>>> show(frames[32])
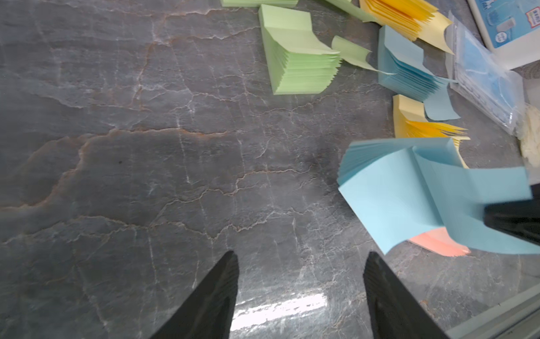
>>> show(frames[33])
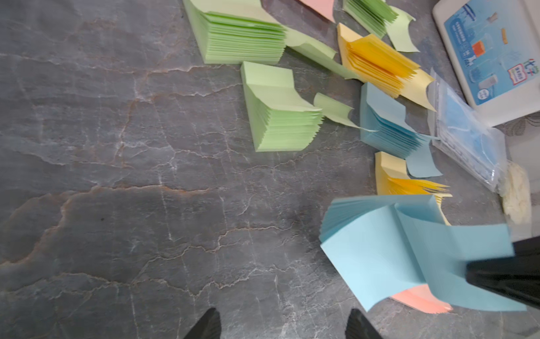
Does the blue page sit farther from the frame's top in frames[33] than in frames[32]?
yes
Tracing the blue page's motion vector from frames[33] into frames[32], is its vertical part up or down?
up
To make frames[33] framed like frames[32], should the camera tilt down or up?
down
